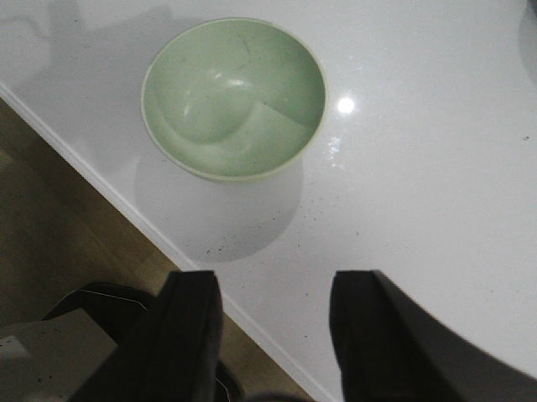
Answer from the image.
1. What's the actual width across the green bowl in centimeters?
13 cm
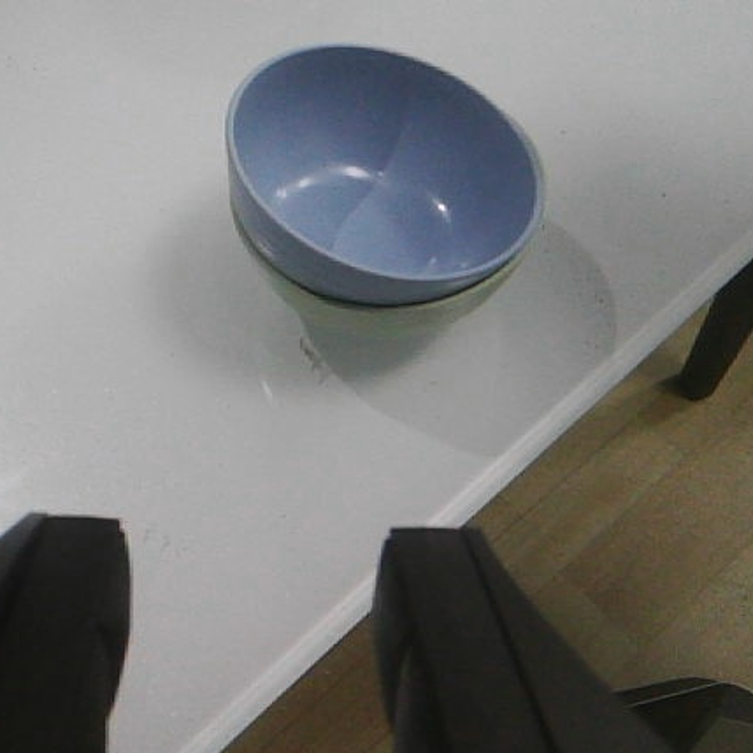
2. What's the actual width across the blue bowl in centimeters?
13 cm
